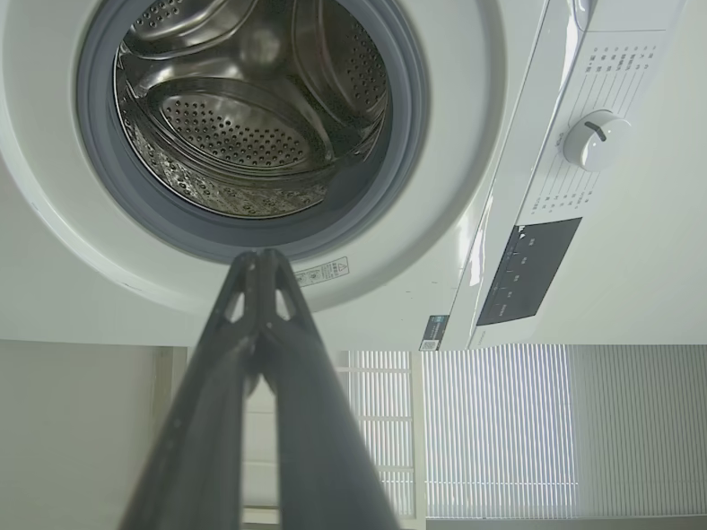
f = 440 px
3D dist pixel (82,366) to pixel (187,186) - 813 mm
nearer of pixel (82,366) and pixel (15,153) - pixel (15,153)
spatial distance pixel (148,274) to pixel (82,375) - 738 mm
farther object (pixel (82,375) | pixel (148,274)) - pixel (82,375)
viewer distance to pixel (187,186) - 510 mm
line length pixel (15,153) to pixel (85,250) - 133 mm
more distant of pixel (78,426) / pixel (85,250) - pixel (78,426)
